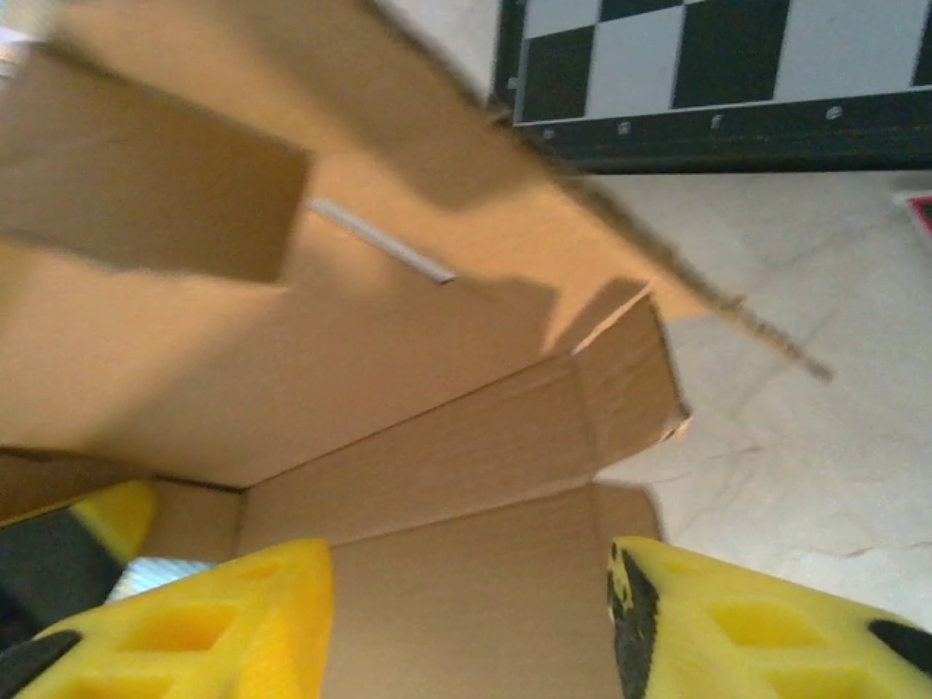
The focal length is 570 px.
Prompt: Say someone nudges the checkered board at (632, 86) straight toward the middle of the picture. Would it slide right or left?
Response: left

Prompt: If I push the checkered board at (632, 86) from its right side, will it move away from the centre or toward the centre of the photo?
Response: toward the centre

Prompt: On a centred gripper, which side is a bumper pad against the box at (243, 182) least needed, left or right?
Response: right

